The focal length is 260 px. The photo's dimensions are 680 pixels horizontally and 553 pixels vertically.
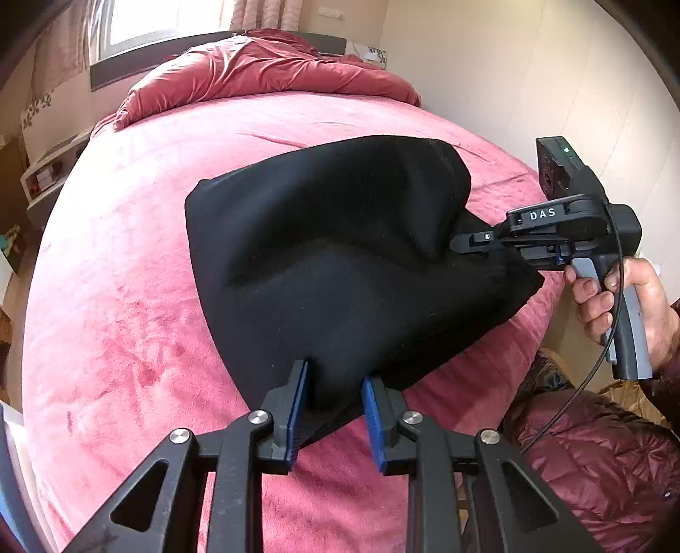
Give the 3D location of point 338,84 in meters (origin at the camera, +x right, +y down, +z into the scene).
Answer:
(0.024, -1.059, 0.988)

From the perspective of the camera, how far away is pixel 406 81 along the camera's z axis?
48.57 inches

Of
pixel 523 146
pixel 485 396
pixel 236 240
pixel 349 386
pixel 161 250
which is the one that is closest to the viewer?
pixel 349 386

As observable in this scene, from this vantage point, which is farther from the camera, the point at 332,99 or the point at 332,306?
the point at 332,99

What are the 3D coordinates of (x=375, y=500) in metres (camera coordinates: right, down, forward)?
(0.031, 0.152, 0.150)

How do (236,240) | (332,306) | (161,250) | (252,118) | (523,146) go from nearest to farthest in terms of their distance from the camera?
1. (332,306)
2. (236,240)
3. (161,250)
4. (252,118)
5. (523,146)

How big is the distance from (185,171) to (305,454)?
45.5cm

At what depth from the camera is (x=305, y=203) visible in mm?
184

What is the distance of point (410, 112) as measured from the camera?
98.7cm

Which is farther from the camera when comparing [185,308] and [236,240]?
[185,308]

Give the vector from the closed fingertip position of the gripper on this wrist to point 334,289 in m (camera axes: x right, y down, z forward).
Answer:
(0.001, -0.039, 0.025)

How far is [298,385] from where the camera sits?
10.0 cm

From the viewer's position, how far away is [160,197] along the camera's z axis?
0.314m

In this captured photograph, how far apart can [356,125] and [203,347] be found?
70.9 centimetres

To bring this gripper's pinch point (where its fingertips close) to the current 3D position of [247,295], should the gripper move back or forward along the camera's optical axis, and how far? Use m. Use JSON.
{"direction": "forward", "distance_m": 0.040}

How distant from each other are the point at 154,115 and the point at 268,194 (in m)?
0.999

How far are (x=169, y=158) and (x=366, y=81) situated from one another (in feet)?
3.933

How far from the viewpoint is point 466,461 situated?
2.39 inches

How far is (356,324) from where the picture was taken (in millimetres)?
138

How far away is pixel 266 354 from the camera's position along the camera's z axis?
150 mm

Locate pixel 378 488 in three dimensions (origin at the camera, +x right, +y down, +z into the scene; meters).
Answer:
(0.034, 0.145, 0.156)

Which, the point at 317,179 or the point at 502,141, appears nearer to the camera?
the point at 317,179

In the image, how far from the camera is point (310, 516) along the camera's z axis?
0.137 meters

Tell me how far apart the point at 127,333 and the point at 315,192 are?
22.2cm

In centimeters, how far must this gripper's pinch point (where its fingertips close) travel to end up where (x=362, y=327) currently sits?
2.5

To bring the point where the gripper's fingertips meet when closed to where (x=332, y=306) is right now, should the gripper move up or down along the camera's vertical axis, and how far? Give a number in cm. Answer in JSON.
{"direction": "up", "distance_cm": 2.9}

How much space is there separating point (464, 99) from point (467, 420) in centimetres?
232.2
